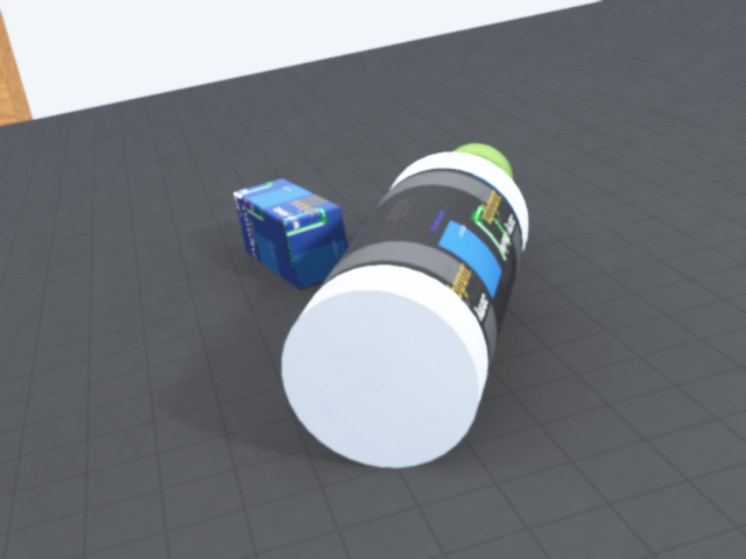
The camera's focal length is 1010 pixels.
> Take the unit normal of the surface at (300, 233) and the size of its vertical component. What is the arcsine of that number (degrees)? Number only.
0
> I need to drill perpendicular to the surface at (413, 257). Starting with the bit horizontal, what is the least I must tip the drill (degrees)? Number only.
71
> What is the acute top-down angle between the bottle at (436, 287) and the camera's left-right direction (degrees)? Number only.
76
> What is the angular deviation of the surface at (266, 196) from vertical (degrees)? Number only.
90
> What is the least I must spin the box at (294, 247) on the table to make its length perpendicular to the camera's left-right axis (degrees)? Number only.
23
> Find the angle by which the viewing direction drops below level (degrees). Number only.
22
